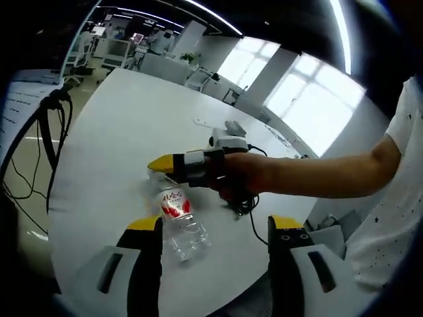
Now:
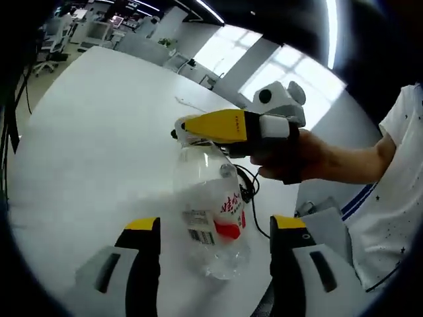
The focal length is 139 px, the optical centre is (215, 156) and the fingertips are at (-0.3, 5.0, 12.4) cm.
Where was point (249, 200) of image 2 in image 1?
[246, 213]
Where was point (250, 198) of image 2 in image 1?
[249, 211]
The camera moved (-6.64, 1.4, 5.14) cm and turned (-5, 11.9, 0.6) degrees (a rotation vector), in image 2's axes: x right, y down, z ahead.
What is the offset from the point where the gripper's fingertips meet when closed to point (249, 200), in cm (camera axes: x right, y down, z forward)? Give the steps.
In image 1: (246, 213)
Lens distortion: small
With the camera's turn undone = (246, 213) rotated by (5, -11.9, -0.6) degrees = (217, 198)
Shift in x = 217 - 249 = -32 px
Pixels from centre = 217 - 215 = 2 px
Depth = (focal length * move right - pixels from centre * move ahead) / shift = (139 * (-6.64) - 2 * 5.14) / (-32) = (-922.96 - 10.28) / (-32) = -933.24 / (-32) = 29.2 cm
Right of the camera ≈ 7.6 cm
Down from the camera ≈ 9.7 cm
From the fingertips = (right, down, depth) - fingertips = (7.6, 9.7, 29.2) - (-0.3, 5.0, 12.4) = (7.9, 4.7, 16.8) cm
Would closing now pinch that exact spot? no
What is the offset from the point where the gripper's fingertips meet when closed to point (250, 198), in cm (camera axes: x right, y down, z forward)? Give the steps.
In image 1: (249, 211)
Lens distortion: small
With the camera's turn undone = (249, 211) rotated by (5, -11.9, -0.6) degrees = (219, 196)
Shift in x = 219 - 250 = -31 px
Pixels from centre = 219 - 215 = 4 px
Depth = (focal length * move right - pixels from centre * move ahead) / shift = (139 * (-6.64) - 4 * 5.14) / (-31) = (-922.96 - 20.56) / (-31) = -943.52 / (-31) = 30.4 cm
Right of the camera ≈ 8.2 cm
Down from the camera ≈ 9.6 cm
From the fingertips = (right, down, depth) - fingertips = (8.2, 9.6, 30.4) - (-0.3, 5.0, 12.4) = (8.5, 4.6, 18.0) cm
Would closing now pinch that exact spot? no
